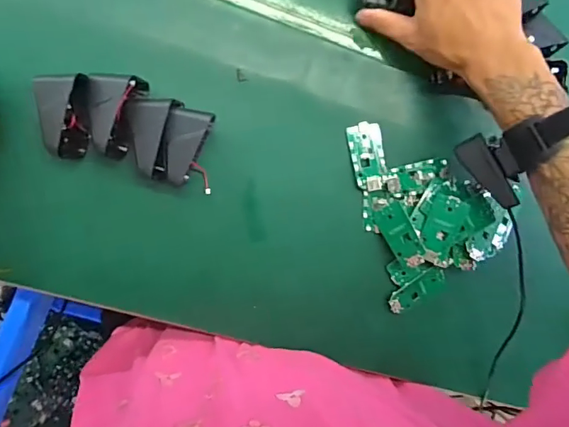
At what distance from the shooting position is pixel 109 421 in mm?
383

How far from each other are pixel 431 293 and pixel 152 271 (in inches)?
10.93

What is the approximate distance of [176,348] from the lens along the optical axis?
0.441 metres

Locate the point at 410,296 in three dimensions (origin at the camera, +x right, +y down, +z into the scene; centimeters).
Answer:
(12.8, 8.5, 46.5)

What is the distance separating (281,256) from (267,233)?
2.7cm

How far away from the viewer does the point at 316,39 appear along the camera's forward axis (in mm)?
431

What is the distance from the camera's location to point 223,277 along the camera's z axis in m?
0.442

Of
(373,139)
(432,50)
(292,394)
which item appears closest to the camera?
(292,394)

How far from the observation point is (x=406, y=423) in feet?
1.085

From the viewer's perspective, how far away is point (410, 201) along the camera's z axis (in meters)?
0.448

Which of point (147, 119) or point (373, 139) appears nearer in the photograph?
point (147, 119)

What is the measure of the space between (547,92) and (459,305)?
0.740ft

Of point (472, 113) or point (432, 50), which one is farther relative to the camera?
point (472, 113)

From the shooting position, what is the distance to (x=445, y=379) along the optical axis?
0.494m

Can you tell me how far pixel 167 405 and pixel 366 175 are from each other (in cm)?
26.4

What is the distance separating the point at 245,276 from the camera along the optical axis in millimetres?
446

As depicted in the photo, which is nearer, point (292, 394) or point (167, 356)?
point (292, 394)

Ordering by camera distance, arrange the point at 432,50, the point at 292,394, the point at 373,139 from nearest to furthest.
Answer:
the point at 292,394, the point at 432,50, the point at 373,139

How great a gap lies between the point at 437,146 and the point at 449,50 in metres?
0.096

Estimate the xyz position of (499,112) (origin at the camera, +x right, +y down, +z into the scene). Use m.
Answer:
(0.178, -0.083, 0.377)

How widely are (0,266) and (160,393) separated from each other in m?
0.185

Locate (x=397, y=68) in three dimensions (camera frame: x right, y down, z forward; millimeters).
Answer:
(109, -140, 441)

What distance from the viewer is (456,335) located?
19.08 inches
